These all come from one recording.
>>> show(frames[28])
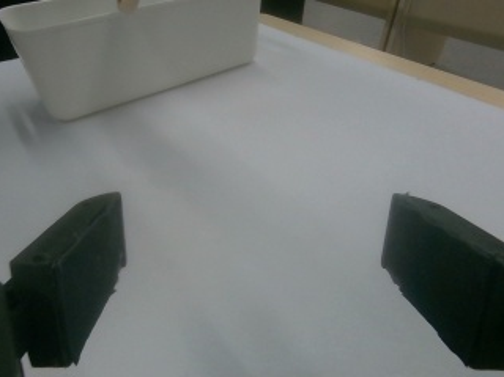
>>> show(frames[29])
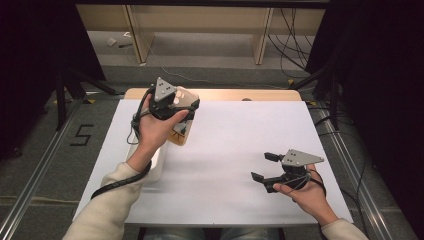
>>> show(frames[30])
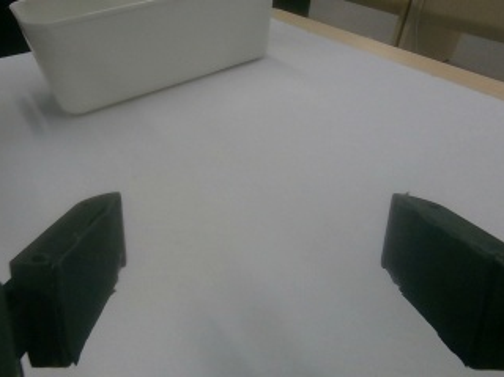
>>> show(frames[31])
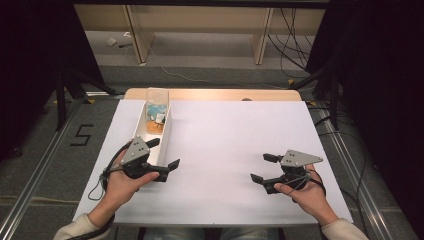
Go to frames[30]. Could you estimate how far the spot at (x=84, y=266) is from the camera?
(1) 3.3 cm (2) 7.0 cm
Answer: (2) 7.0 cm
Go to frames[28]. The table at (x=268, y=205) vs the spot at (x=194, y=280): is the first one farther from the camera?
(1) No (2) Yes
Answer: (2) Yes
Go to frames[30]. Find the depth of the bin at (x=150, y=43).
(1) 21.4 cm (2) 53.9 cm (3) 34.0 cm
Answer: (3) 34.0 cm
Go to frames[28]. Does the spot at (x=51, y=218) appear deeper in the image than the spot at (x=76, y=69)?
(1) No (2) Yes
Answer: (1) No
